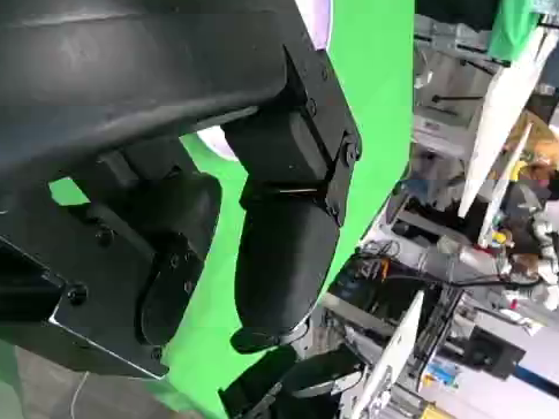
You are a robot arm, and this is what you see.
**How far would I have to move to get from the spot at (129,395) to the spot at (393,251) in a straight line, in centimeters? Digits only.**
188

**Identify whichever of the spot at (369,287) and the spot at (523,42) lies farther from the camera.**
spot at (369,287)

**Say whether the spot at (129,395) sits closer to the lens than the spot at (393,251) does.**
Yes

**Compute the depth of the spot at (544,379) in camera coordinates. In centimeters, please. Digits only.**
282

